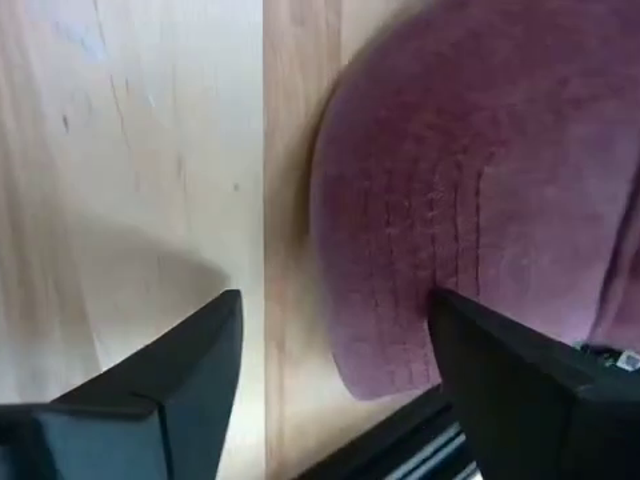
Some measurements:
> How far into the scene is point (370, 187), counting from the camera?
10.6 cm
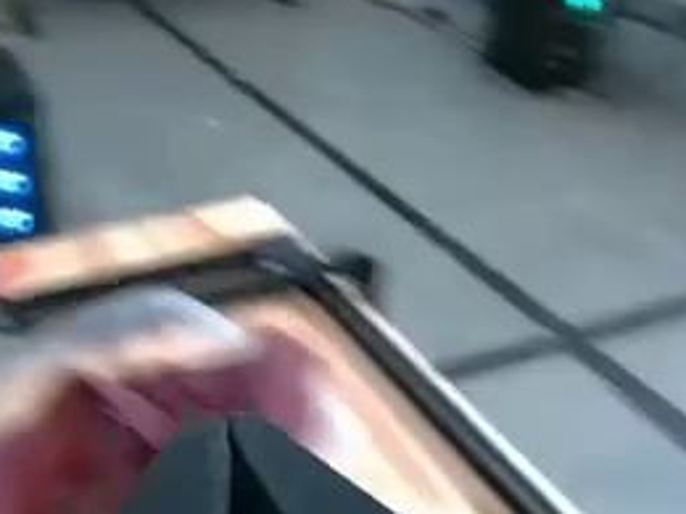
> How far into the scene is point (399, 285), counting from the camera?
226.3 cm
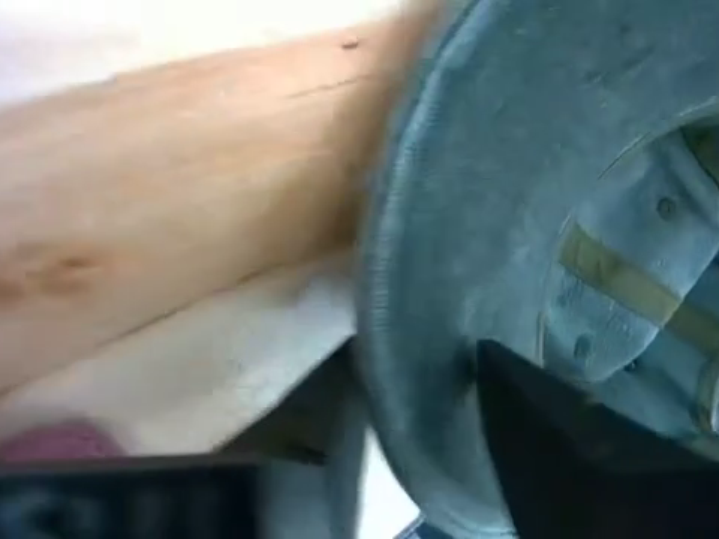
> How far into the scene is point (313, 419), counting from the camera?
6.8 cm
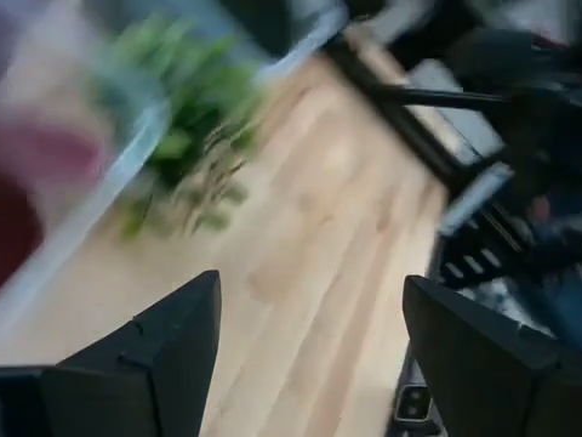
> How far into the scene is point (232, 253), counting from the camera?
41.8 cm
